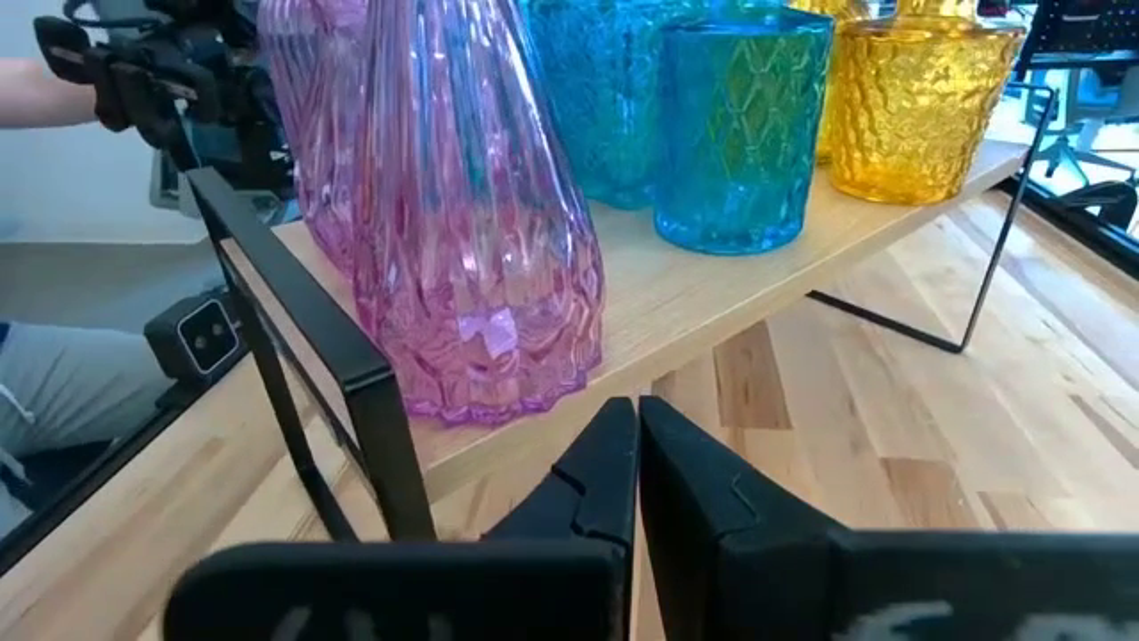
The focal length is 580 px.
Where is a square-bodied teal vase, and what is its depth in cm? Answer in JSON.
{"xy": [744, 59], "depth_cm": 19.4}
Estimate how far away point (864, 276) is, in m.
0.51
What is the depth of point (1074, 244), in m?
0.55
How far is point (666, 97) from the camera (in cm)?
21.9
